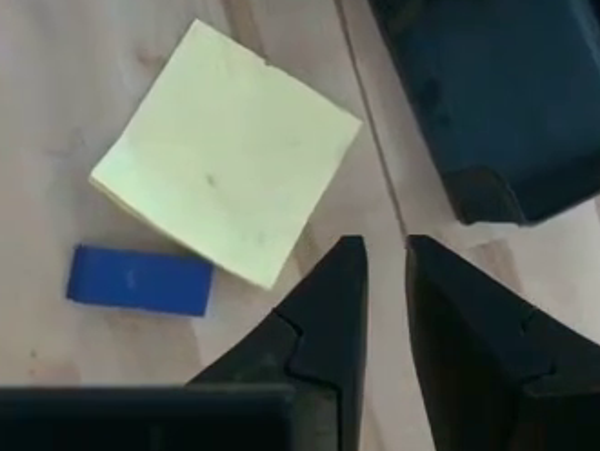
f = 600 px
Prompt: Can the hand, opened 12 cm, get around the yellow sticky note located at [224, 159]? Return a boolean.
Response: True

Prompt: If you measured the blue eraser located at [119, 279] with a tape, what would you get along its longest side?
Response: Around 4.9 cm long.

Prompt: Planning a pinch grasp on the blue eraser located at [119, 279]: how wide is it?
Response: Close to 1.9 cm.

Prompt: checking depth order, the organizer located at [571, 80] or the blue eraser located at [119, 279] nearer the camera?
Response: The blue eraser sits closer.

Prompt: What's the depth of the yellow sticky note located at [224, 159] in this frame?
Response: About 22.4 cm.

